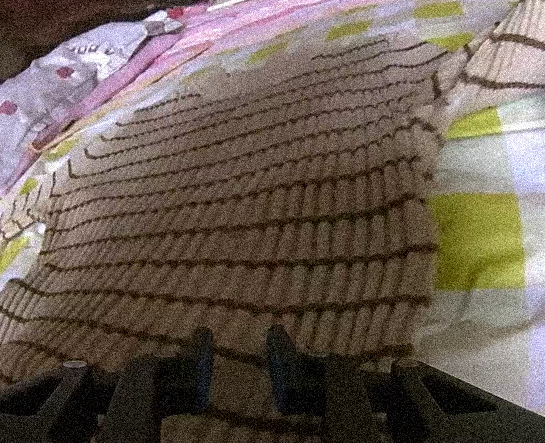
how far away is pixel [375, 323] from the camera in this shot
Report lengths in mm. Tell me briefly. Looking through the camera, pixel [375, 323] is about 159 millimeters away.
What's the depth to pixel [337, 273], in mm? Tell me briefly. In camera coordinates, pixel [337, 273] has a depth of 189 millimeters.
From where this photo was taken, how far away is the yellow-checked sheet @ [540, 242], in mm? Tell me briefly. In camera coordinates, the yellow-checked sheet @ [540, 242] has a depth of 164 millimeters.
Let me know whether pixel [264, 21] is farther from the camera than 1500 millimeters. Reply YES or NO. NO.
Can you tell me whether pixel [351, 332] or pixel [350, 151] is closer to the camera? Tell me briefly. Looking at pixel [351, 332] and pixel [350, 151], what sits nearer the lens is pixel [351, 332].
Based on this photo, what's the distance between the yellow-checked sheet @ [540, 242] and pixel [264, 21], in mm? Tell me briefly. The 3D distance between the yellow-checked sheet @ [540, 242] and pixel [264, 21] comes to 707 millimeters.
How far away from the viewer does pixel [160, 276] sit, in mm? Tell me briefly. The distance between the lens and pixel [160, 276] is 235 millimeters.
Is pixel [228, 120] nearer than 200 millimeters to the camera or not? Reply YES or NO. NO.
